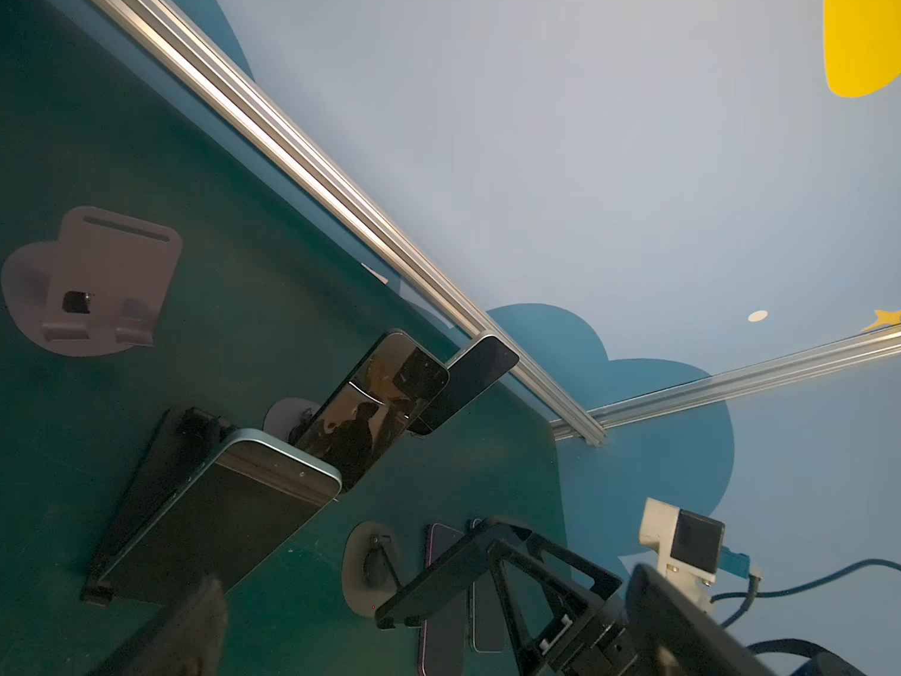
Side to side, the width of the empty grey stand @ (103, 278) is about 10.3 centimetres.
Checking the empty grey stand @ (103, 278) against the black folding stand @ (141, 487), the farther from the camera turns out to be the black folding stand.
